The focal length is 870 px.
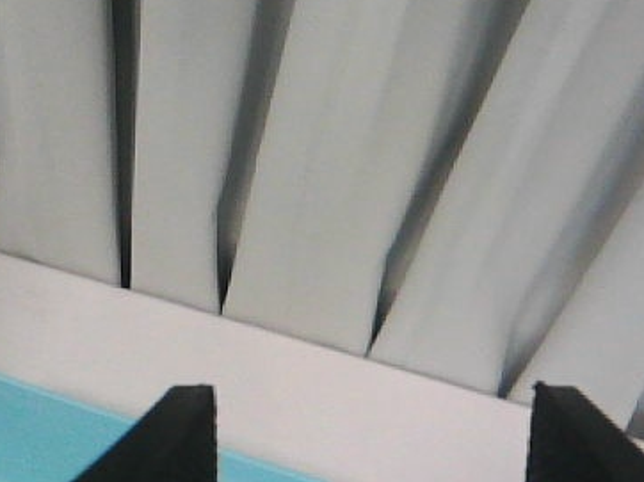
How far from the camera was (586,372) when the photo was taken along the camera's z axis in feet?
2.158

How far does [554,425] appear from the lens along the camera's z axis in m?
0.100

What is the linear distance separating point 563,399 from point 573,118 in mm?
437

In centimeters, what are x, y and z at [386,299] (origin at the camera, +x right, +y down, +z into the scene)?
(5.1, 4.6, 68.4)

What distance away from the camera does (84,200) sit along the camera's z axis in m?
0.662

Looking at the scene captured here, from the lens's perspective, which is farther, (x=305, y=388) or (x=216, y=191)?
(x=305, y=388)

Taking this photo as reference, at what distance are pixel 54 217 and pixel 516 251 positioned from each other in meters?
0.350

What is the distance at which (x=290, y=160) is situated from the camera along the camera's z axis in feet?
1.880

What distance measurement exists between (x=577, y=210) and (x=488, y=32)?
0.142 metres

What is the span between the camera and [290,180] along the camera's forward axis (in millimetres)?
585

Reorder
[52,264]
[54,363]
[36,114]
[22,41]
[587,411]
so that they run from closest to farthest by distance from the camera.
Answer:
[587,411] < [22,41] < [36,114] < [54,363] < [52,264]

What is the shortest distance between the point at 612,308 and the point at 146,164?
1.106 feet

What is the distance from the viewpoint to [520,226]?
579mm

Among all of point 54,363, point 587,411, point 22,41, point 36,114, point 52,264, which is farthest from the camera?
point 52,264

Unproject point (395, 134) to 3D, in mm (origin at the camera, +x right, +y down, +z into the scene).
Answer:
(46, -67, 544)

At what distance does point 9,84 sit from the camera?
58.8cm

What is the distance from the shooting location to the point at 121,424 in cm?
51.7

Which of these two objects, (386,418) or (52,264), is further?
(52,264)

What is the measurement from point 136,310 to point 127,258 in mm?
43

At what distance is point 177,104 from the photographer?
22.08 inches

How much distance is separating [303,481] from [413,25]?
0.267 metres

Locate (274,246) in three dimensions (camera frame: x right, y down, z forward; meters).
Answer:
(-0.034, 0.004, 0.640)
